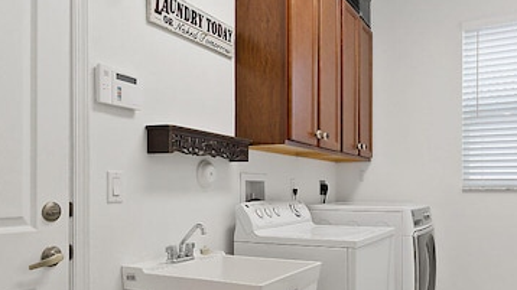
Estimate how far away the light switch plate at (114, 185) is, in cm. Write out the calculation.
Opposite edges: (114, 171), (115, 203)
Real span ≈ 11.5 cm
Span in pixels = √((115 - 114)² + (203 - 171)²) = 32 px
Focal length ≈ 440 px
Distance from the camera = focal length · real span / span in pixels = 440 · 11.5 / 32 = 158.1 cm
